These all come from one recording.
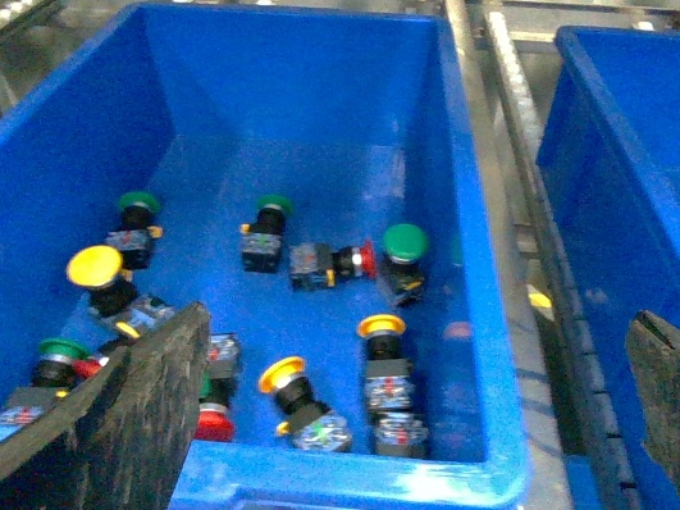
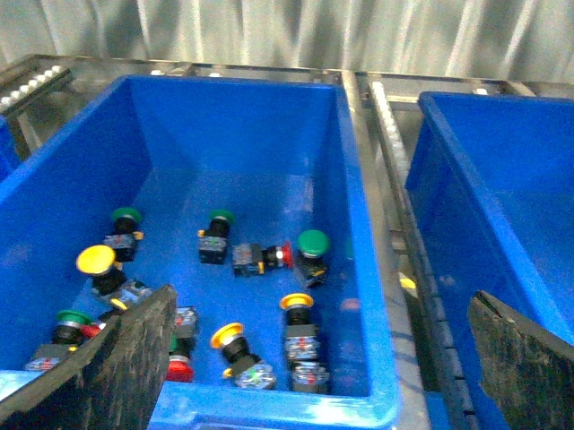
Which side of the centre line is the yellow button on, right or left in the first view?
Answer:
Left
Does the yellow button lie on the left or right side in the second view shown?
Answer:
Left
